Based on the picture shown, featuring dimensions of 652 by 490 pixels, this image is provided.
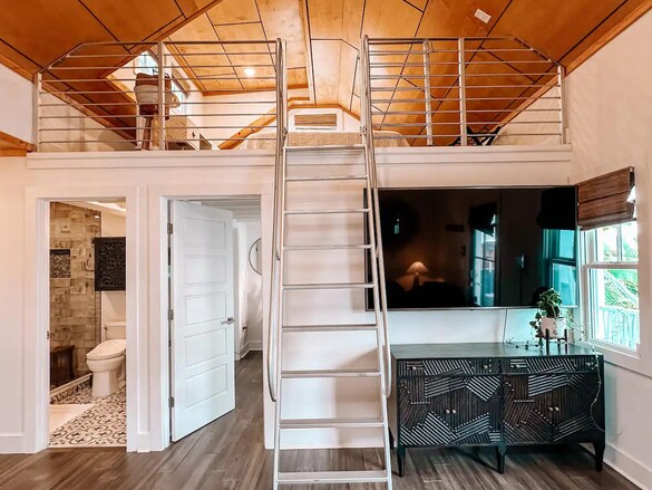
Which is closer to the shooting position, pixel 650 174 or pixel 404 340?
pixel 650 174

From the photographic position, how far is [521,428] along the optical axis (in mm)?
2634

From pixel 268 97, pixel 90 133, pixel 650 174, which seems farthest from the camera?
pixel 268 97

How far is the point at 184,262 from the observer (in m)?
3.48

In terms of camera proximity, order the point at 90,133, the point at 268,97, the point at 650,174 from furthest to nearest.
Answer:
the point at 268,97, the point at 90,133, the point at 650,174

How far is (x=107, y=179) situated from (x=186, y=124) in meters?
2.72

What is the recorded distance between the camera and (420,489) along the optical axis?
8.26 ft

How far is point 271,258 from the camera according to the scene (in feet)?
10.3

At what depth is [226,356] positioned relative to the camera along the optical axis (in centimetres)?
395

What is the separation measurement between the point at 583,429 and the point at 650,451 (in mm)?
362

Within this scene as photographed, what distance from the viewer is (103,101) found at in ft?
12.9

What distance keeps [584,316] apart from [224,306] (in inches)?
126

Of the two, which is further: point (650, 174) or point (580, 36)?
point (580, 36)

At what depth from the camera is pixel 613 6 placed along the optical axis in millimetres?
2524

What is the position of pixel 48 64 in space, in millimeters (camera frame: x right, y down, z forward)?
(-2303, -1498, 3353)

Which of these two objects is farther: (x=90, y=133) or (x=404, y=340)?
(x=90, y=133)

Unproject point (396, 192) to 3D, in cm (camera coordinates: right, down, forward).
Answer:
(54, -40, 299)

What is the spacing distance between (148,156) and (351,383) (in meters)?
2.49

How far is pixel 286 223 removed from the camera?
3239 mm

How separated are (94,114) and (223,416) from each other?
317 cm

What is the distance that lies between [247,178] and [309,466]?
7.49 feet

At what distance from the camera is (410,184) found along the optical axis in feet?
10.6

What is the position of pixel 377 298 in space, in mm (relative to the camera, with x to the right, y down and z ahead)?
(312, 325, 2358)
